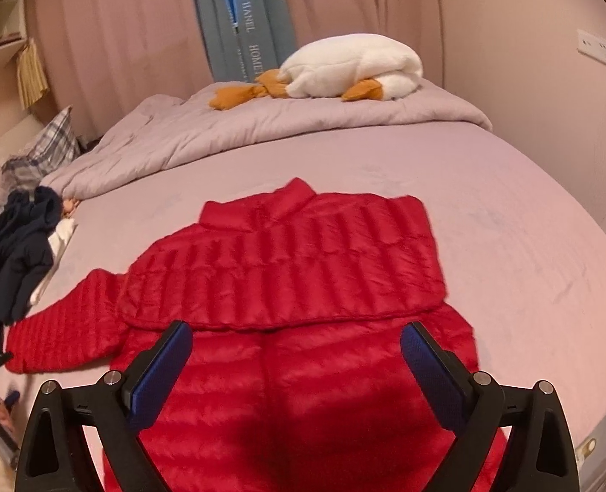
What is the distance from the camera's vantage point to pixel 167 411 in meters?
0.192

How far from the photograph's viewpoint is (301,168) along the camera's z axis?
0.533 m

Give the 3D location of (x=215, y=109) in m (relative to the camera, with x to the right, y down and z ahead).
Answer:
(-0.328, -0.522, 0.863)

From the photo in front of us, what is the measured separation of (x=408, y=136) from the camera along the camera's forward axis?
59.3cm

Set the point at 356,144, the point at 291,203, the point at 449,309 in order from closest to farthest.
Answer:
the point at 449,309
the point at 291,203
the point at 356,144

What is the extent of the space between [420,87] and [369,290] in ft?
2.876

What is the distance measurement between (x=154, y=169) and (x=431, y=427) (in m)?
0.826

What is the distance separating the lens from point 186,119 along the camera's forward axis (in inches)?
32.47

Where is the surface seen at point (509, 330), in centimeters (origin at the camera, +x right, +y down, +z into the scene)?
(23.8, 9.6, 22.1)

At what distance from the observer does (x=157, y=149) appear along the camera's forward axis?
0.655 metres

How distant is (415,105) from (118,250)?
0.853 meters

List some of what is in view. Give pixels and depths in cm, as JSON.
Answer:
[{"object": "rumpled grey duvet", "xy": [255, 128], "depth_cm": 65.1}, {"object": "red quilted puffer jacket", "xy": [298, 340], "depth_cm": 24.1}]

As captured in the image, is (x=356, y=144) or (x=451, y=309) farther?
(x=356, y=144)

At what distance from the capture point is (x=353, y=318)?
9.57 inches

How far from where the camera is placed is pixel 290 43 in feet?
3.393

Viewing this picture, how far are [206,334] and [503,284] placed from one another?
0.366 m

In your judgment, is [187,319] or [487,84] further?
[487,84]

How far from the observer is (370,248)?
293 mm
